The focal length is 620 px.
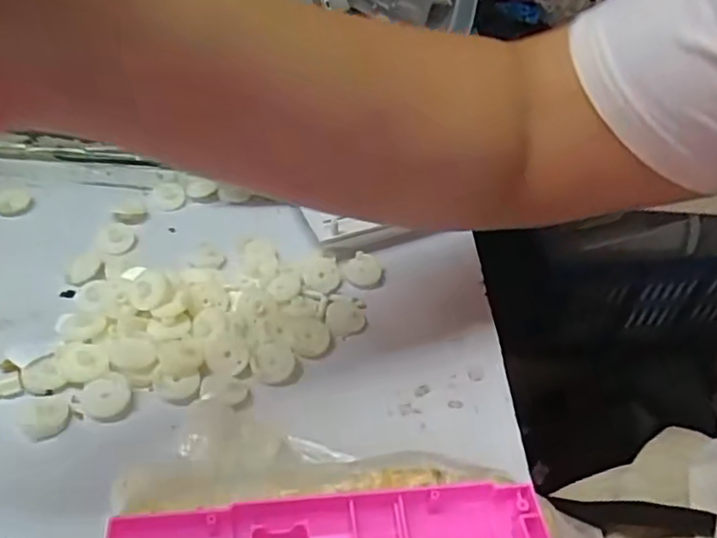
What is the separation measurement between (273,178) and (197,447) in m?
0.13

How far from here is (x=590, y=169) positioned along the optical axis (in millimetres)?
299

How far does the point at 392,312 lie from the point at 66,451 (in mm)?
191

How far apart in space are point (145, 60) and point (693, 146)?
0.21m

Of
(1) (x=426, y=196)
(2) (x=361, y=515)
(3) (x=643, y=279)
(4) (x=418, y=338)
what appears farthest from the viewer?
(3) (x=643, y=279)

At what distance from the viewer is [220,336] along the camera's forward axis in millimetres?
338

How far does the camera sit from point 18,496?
276 millimetres

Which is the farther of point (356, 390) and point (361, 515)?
point (356, 390)

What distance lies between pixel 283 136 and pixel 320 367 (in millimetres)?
166

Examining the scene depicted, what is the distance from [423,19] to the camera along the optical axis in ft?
2.10

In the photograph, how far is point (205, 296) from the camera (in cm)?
36.0

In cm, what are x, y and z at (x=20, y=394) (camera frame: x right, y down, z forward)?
(-16.8, 6.2, 31.1)

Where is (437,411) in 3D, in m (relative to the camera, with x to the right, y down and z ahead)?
(0.042, 0.076, 0.332)

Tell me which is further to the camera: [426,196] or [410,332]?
[410,332]

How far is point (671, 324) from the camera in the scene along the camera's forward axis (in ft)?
3.20

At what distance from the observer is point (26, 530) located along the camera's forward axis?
265 mm

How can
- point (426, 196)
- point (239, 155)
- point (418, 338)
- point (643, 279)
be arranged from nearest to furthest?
point (239, 155) → point (426, 196) → point (418, 338) → point (643, 279)

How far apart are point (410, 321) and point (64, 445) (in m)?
0.20

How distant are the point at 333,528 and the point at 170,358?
0.14 meters

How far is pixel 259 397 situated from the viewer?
1.064ft

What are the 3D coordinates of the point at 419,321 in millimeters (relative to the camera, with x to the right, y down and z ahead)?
(37, 32, 381)

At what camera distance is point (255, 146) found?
21.5cm
